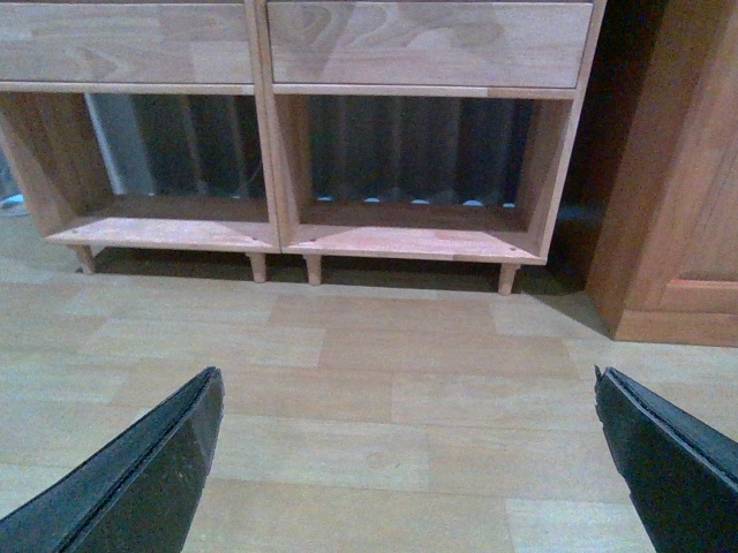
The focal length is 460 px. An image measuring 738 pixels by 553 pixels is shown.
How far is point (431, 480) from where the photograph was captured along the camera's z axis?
0.67 meters

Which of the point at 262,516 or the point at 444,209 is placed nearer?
the point at 262,516

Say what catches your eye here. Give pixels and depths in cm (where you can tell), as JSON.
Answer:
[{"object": "pale plank floor", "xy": [381, 347], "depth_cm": 92.8}, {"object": "shelf", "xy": [258, 175]}, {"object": "wooden cabinet", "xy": [680, 173], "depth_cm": 76.8}]

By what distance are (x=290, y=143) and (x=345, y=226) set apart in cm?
24.5

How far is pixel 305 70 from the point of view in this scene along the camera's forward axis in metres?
0.86

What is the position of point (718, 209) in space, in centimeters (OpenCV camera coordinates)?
(61.3, -12.7, 79.5)

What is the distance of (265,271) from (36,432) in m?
0.55

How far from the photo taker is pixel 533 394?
815 millimetres

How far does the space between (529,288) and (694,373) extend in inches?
14.81

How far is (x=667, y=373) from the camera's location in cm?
83.2

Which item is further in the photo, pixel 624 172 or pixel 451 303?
pixel 451 303

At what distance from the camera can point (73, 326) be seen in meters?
0.96

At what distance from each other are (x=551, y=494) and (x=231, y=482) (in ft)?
1.50

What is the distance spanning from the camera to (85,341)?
92.3 centimetres

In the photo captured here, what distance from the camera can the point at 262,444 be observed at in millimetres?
719

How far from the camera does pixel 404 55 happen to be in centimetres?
82.2

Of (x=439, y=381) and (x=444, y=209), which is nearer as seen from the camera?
(x=439, y=381)

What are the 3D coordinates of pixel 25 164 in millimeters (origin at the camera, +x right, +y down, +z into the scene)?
(-764, -262, 1013)
